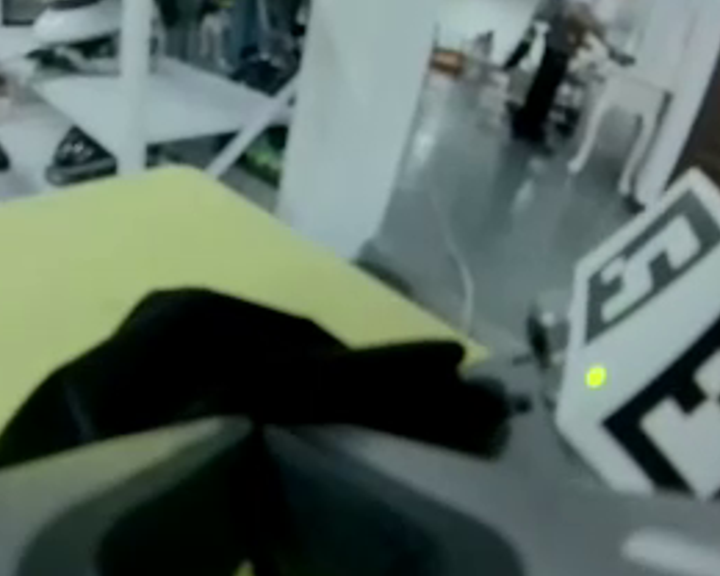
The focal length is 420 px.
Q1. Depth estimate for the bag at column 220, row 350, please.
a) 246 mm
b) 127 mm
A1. a

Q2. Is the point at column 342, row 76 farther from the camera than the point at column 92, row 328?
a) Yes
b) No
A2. a

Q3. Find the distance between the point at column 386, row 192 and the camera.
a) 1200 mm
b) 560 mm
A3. a

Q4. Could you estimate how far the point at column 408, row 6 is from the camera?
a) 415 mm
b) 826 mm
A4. b

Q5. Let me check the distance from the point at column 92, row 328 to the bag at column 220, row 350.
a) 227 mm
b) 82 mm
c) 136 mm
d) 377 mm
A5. c

